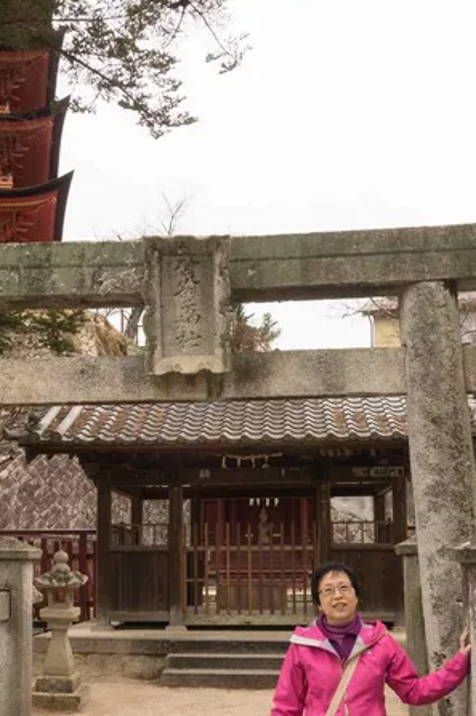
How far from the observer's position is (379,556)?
1375 centimetres

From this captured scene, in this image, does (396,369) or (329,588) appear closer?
(329,588)

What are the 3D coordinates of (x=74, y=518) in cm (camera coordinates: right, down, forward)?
(-489, 480, 2616)

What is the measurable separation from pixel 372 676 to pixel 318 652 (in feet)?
0.82

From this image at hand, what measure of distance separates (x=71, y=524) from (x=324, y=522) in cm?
1403

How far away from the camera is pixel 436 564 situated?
16.7 ft

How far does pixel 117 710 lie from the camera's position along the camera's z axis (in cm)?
1026

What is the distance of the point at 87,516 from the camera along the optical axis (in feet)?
86.2

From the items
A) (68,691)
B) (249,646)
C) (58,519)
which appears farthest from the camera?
(58,519)

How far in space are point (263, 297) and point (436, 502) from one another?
1697 millimetres

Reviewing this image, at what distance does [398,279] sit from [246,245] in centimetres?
95

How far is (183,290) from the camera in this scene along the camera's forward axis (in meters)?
5.57

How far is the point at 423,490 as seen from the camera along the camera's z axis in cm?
524

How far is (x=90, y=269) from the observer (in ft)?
18.6

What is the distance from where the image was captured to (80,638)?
12.9 meters

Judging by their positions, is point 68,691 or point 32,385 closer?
point 32,385

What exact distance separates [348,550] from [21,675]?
8.25 meters

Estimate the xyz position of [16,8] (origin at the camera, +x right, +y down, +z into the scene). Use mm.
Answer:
(-2274, -3542, 9433)

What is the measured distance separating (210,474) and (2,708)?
26.4 ft

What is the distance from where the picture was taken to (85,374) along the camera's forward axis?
5592 mm

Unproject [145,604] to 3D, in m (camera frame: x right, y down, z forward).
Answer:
(-1.46, 3.88, 13.68)

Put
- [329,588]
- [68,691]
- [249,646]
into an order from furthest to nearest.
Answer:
[249,646] > [68,691] > [329,588]

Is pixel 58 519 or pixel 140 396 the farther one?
pixel 58 519
